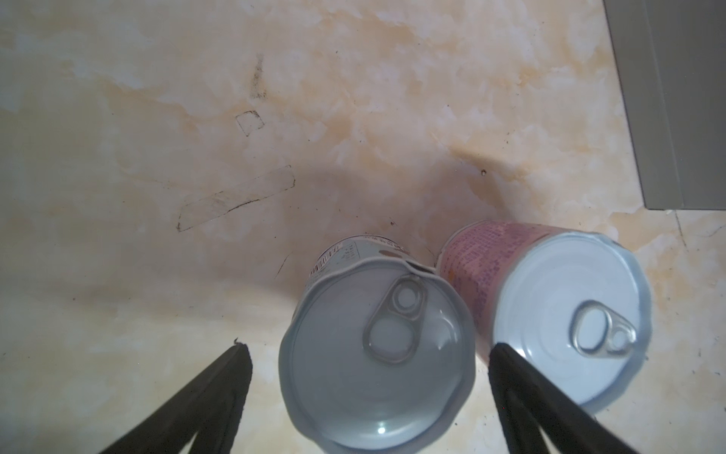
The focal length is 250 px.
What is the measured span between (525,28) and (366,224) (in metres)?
0.153

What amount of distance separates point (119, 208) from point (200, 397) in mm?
121

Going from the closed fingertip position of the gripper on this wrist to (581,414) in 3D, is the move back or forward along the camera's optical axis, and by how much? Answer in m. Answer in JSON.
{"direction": "back", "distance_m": 0.034}

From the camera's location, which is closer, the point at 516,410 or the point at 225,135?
the point at 516,410

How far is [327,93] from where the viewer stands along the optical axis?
0.147 metres

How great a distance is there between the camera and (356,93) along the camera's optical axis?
0.490 ft

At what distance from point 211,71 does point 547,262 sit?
0.186 m

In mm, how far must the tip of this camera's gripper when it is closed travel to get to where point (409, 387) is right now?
20

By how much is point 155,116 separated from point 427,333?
0.560 feet

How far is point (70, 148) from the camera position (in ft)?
0.436

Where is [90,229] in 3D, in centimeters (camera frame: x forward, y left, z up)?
(13.6, 14.8, -0.7)

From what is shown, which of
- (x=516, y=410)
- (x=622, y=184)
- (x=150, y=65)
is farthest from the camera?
(x=622, y=184)

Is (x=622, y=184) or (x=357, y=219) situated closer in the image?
(x=357, y=219)

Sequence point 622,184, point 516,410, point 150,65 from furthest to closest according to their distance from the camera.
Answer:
point 622,184 → point 150,65 → point 516,410

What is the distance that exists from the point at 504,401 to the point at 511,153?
5.20 inches

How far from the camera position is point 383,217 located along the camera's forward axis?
0.507 ft

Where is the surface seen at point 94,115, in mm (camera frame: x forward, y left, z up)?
(133, 144, 49)

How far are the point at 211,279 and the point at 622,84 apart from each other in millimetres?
284

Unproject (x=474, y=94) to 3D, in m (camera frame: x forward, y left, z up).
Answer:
(0.158, -0.067, 0.071)

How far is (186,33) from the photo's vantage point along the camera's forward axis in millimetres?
137

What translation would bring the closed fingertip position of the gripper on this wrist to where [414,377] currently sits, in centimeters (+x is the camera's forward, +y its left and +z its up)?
(0.3, -1.9, -0.7)

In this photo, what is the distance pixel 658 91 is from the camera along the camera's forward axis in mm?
152

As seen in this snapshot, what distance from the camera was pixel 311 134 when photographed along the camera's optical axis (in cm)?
14.7

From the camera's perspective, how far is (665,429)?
0.188 metres

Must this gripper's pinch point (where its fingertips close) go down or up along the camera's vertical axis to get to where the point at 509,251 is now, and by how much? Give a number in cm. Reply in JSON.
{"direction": "up", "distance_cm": 3.6}

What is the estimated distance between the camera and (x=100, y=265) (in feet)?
0.450
